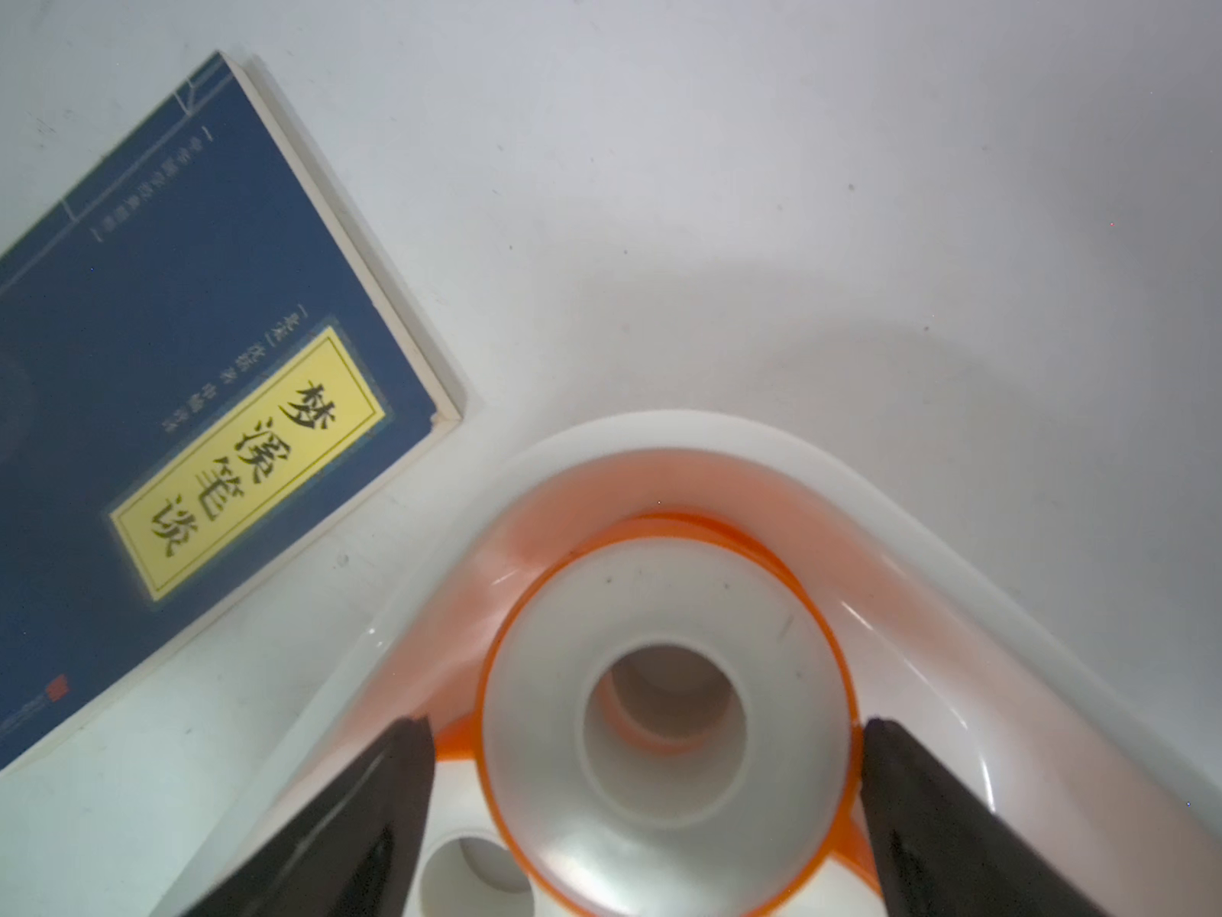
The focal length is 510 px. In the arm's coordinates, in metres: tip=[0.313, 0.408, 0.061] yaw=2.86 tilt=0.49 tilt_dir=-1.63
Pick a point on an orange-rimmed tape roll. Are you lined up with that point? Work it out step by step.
Orange-rimmed tape roll: at (658, 587)
Going straight down, the gripper lands at: (641, 726)
Gap right in the picture ≈ 0.004 m
Gap up in the picture ≈ 0.028 m
Picture right, in the arm's axes = (cos(yaw), sin(yaw)) = (cos(2.86), sin(2.86)) = (-0.961, 0.278)
Picture up, in the arm's axes = (-sin(yaw), cos(yaw)) = (-0.278, -0.961)
Move = gap right × picture right + gap up × picture up = 0.004 × (-0.961, 0.278) + 0.028 × (-0.278, -0.961) = (-0.012, -0.026) m
New position = tip + move = (0.313, 0.408) + (-0.012, -0.026) = (0.301, 0.382) m
Length of the move = √((-0.012)² + (-0.026)²) = 0.029 m
Lined up (within 0.02 m)? 0.029 ≥ 0.02, so no
